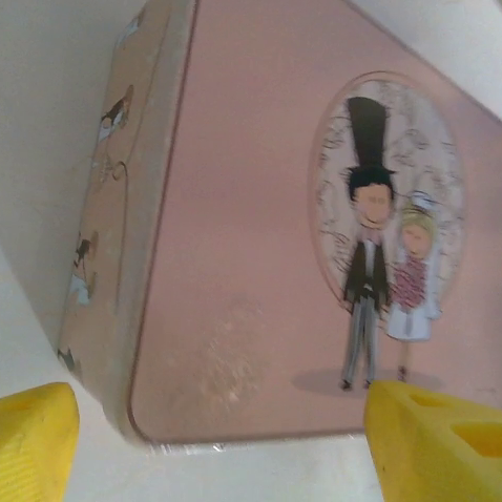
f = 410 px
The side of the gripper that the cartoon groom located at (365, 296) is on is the right.
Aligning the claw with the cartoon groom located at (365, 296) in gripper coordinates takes 0.062 metres right and 0.021 metres down.
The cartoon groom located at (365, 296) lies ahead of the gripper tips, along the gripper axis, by 0.080 metres.
